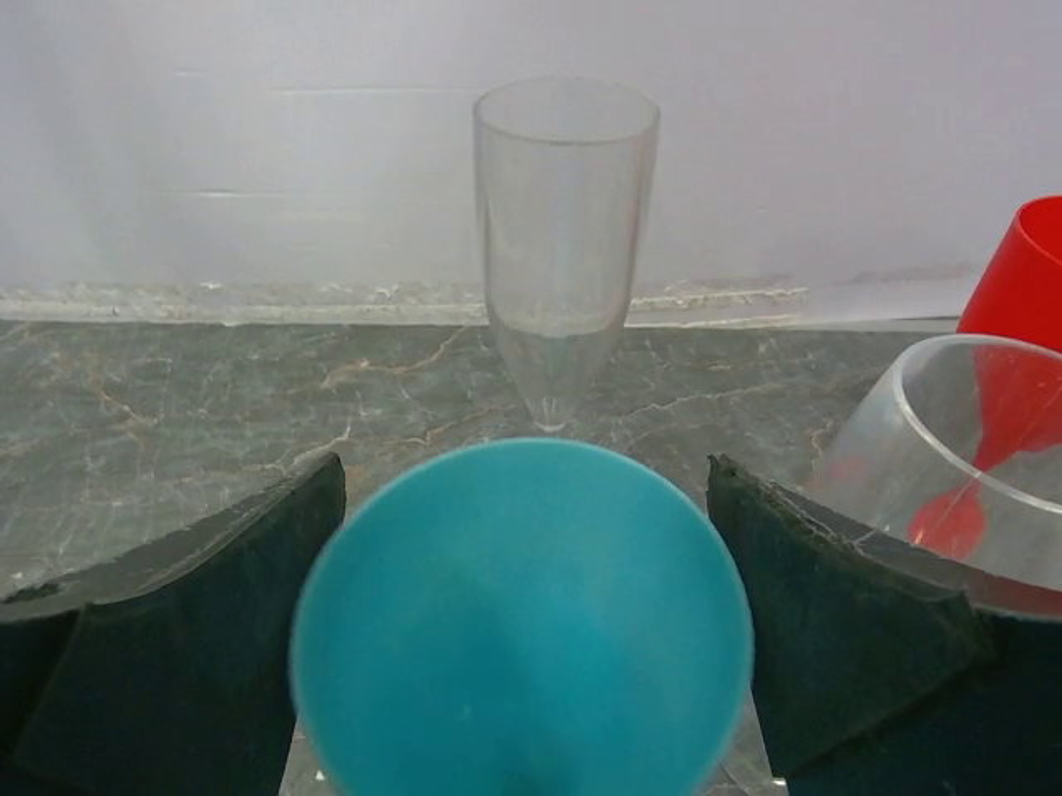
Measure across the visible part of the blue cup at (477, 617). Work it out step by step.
Physical size ≈ 8.0 cm
Edges: (296, 617), (749, 617)
Size in pixels = 749 - 296 = 453 px
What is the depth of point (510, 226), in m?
0.189
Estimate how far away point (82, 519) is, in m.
0.326
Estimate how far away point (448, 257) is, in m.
0.427
